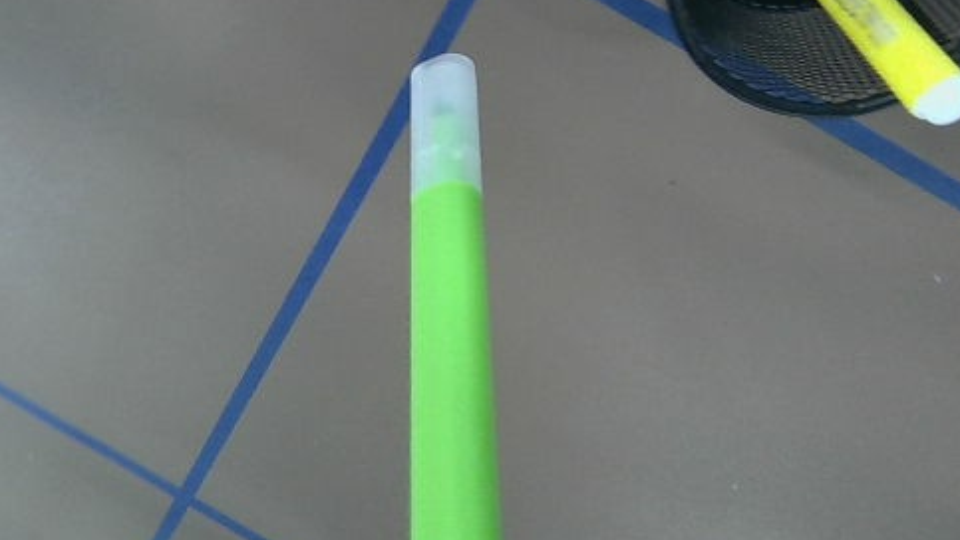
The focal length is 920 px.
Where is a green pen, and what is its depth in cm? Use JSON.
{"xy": [454, 523], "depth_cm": 15.3}
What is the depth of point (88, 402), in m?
0.578
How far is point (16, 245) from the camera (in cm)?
54.9
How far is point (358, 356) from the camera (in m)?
0.492
